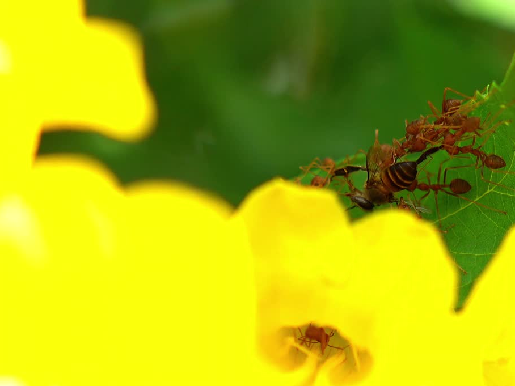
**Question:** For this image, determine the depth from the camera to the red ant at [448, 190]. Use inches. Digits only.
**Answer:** 5.2

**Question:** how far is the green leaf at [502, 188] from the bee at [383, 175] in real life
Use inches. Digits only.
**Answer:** 0.6

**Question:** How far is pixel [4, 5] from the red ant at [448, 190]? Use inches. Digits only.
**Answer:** 1.9

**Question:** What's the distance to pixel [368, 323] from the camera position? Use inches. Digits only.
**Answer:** 4.5

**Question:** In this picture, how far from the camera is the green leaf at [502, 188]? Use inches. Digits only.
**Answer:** 5.0

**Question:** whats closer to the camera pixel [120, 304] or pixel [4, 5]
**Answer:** pixel [120, 304]

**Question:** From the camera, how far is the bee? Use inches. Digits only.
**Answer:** 5.3

